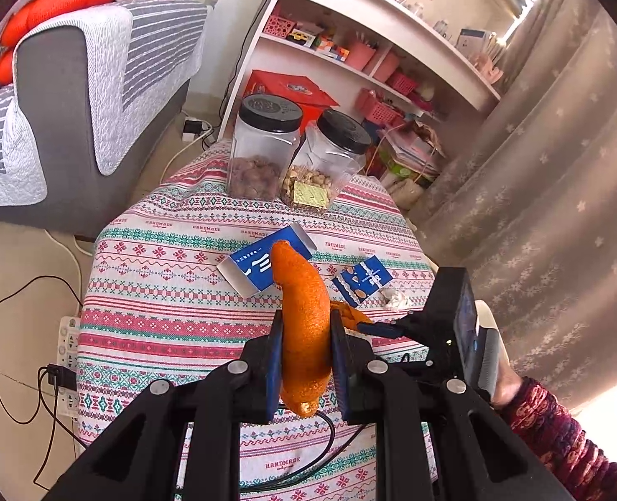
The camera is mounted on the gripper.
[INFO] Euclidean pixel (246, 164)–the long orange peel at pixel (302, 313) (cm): 31.6
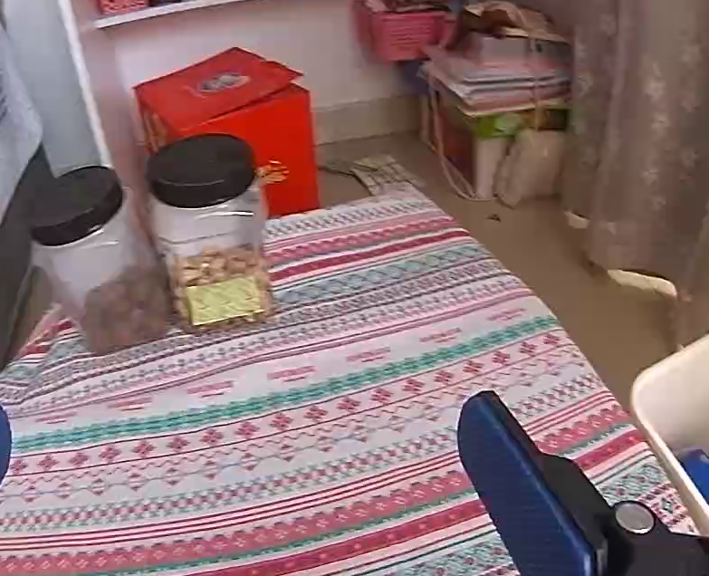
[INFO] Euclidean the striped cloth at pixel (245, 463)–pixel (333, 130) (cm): 115.2
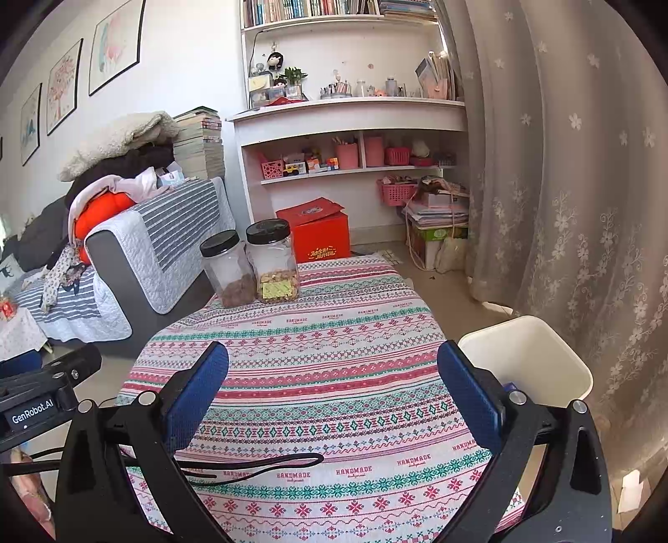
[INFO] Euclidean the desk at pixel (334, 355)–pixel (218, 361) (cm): 34.2
